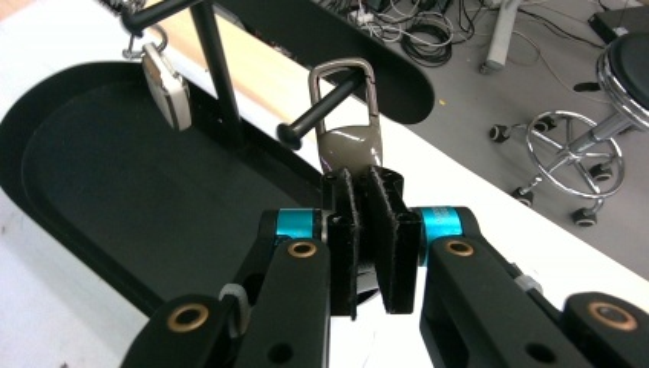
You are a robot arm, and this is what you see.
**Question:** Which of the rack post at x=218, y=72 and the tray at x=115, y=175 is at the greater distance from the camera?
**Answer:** tray

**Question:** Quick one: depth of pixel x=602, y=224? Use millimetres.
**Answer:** 1039

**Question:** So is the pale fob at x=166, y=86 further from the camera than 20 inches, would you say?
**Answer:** No.

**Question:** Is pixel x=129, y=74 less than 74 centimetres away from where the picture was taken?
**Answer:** Yes.

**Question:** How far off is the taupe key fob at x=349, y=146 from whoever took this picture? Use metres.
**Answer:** 0.10

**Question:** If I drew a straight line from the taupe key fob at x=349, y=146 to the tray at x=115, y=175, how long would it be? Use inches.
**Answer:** 10

